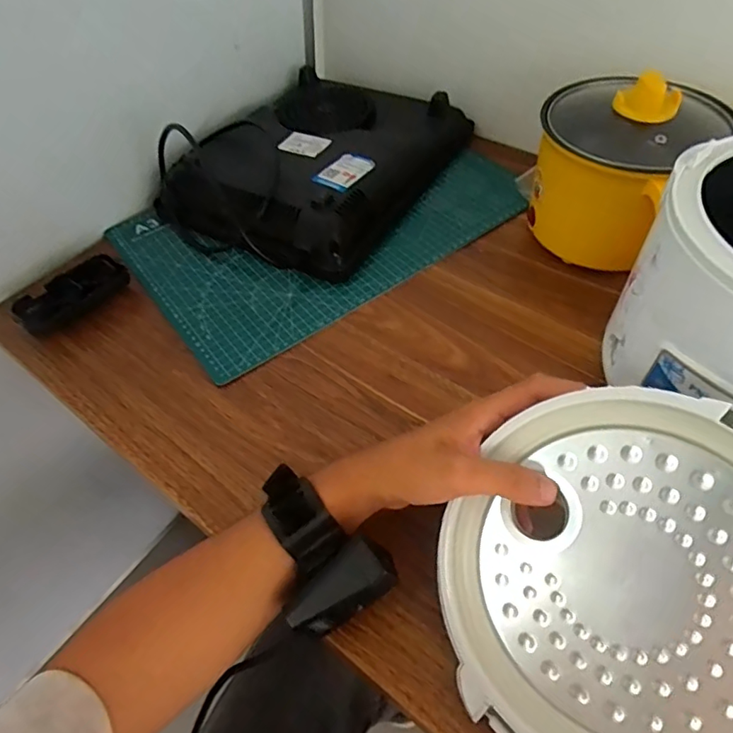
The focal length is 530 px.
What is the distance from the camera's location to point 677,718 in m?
0.25

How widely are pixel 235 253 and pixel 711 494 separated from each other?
0.49m

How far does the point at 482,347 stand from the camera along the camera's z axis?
0.49m

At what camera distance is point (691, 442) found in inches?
10.67

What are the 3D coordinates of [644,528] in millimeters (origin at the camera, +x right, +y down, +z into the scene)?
(147, 86, 279)

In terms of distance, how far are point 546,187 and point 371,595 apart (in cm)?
42.0

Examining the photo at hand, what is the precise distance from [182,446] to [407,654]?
23.5cm

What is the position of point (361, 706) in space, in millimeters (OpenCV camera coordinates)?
(-5, 339, 524)

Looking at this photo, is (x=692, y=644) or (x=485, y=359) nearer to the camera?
(x=692, y=644)

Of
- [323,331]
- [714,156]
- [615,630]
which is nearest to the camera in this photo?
[615,630]

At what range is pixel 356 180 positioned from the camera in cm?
56.9

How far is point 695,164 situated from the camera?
0.35 meters

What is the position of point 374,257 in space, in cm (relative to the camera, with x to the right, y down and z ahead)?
(0.9, -11.7, 56.5)

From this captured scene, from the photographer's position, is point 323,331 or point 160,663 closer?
point 160,663

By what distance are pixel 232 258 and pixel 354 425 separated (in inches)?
10.10

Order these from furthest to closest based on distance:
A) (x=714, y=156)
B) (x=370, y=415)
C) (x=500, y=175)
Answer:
(x=500, y=175), (x=370, y=415), (x=714, y=156)

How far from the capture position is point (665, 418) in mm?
276

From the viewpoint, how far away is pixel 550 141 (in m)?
0.51

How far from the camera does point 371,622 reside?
34.7 centimetres

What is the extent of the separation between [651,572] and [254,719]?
1.230ft

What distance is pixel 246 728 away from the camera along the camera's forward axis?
0.46m

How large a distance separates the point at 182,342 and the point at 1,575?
594 millimetres

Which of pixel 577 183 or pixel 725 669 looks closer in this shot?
pixel 725 669
